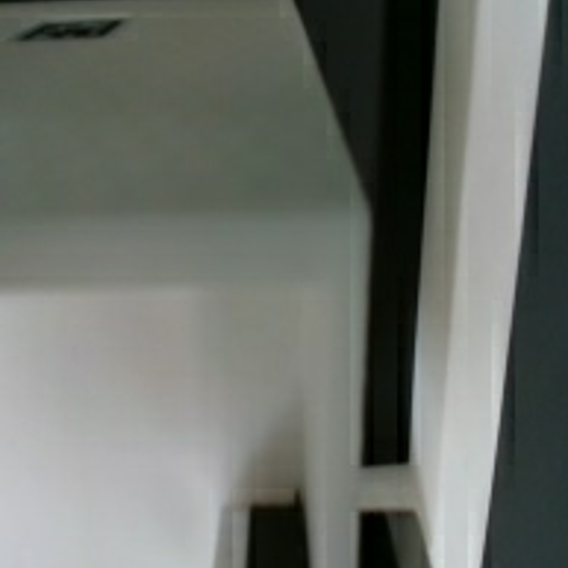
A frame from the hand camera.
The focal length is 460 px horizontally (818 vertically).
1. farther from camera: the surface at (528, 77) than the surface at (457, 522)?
nope
